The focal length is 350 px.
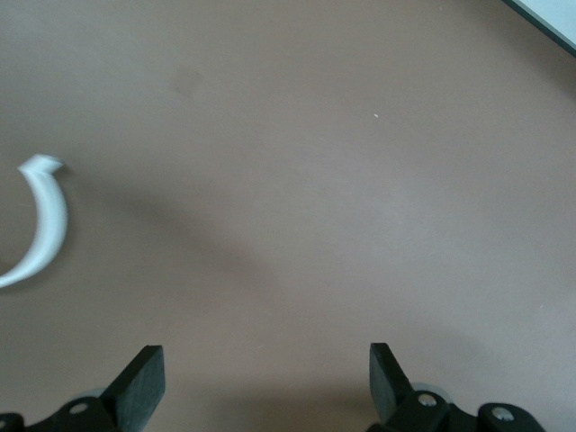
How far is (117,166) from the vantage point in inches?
15.15

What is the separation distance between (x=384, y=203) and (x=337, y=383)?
0.23 metres

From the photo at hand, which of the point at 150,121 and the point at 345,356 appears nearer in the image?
the point at 150,121

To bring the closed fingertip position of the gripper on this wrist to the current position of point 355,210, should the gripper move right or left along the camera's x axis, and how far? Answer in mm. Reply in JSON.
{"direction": "right", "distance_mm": 86}

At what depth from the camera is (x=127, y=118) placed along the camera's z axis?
0.38 metres

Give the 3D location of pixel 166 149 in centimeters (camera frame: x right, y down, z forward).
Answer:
(-13.8, -7.8, 38.7)

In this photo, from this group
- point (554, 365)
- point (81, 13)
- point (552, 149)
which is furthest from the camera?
point (554, 365)

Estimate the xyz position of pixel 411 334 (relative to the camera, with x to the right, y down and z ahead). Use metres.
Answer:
(0.151, 0.143, 0.433)

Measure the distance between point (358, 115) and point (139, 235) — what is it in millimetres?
284

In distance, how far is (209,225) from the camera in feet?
1.31

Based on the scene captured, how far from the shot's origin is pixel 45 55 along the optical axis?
367mm

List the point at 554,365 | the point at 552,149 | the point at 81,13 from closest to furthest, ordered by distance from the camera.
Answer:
the point at 81,13 → the point at 552,149 → the point at 554,365

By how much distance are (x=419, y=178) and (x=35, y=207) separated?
1.437ft

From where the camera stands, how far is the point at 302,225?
408 millimetres

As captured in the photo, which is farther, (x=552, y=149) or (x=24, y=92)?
(x=552, y=149)

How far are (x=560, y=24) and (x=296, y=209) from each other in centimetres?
36.9

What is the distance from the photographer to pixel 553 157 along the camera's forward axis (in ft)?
1.38

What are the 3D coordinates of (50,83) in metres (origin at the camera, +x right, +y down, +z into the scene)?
(-0.257, -0.146, 0.370)

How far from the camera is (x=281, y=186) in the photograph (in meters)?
0.40

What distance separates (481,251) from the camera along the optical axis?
1.404 feet

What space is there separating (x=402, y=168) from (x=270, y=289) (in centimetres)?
21.1

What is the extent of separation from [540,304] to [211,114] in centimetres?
46.8

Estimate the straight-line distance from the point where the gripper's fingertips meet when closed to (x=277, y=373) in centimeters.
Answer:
29.0

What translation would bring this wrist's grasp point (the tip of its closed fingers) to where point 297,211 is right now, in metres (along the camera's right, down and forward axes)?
(0.018, -0.071, 0.242)

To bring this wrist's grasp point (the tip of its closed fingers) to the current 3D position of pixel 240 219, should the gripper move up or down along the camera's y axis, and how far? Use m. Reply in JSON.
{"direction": "up", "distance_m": 0.063}

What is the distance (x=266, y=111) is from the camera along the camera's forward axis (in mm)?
391
